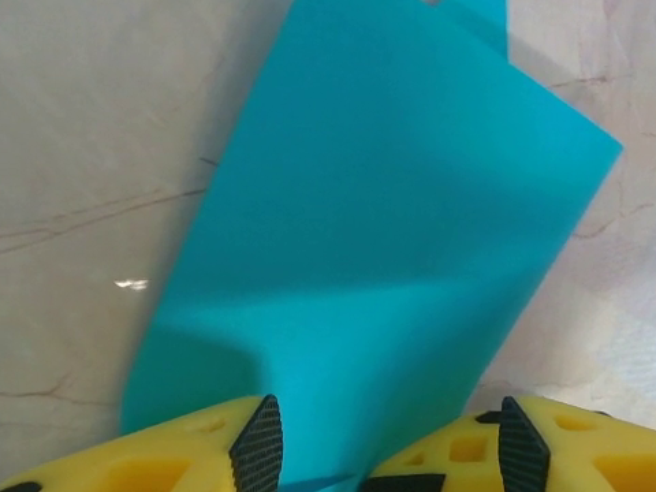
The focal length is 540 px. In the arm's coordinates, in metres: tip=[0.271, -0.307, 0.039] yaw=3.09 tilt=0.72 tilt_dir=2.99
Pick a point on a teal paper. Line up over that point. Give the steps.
Teal paper: at (402, 185)
Spot straight below the gripper: (327, 366)
Gap right in the image ≈ 0.018 m
Gap up in the image ≈ 0.034 m
Image right, in the arm's axes = (cos(yaw), sin(yaw)) = (cos(3.09), sin(3.09)) = (-0.999, 0.052)
Image up, in the arm's axes = (-sin(yaw), cos(yaw)) = (-0.052, -0.999)
Move = gap right × image right + gap up × image up = 0.018 × (-0.999, 0.052) + 0.034 × (-0.052, -0.999) = (-0.020, -0.033) m
Target = tip + move = (0.271, -0.307) + (-0.020, -0.033) = (0.251, -0.340) m
Length of the move = √((-0.020)² + (-0.033)²) = 0.039 m
Already lined up (within 0.02 m)? 0.039 ≥ 0.02, so no
